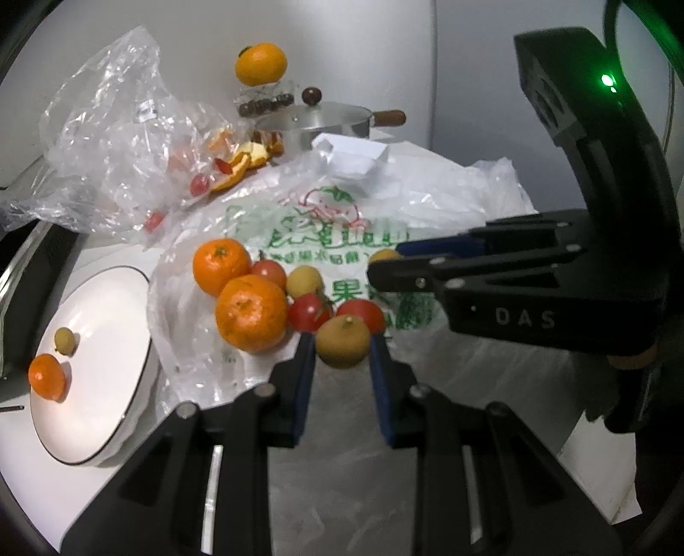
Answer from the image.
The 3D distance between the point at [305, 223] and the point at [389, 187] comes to 9 centimetres.
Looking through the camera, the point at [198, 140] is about 26 centimetres away.
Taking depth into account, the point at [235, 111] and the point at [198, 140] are 19 centimetres apart.
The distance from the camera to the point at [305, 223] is 23 centimetres.
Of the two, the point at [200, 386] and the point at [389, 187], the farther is the point at [389, 187].
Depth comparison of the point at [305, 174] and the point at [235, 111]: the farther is the point at [235, 111].
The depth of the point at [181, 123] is 24 centimetres.
